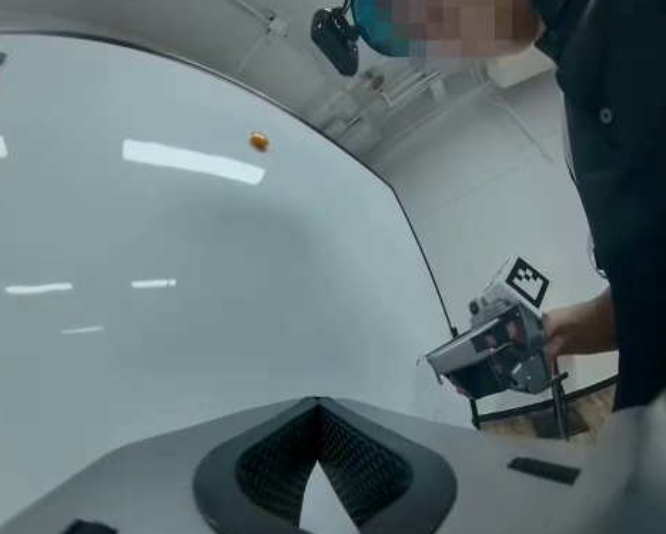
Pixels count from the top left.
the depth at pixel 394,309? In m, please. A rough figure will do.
0.38 metres.
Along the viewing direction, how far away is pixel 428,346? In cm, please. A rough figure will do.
45 centimetres.
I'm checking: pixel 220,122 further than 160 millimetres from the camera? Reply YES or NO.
YES.
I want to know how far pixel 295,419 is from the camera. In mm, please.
76 millimetres.
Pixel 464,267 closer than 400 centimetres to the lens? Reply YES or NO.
YES.
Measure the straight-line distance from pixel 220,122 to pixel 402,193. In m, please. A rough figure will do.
2.37 metres.
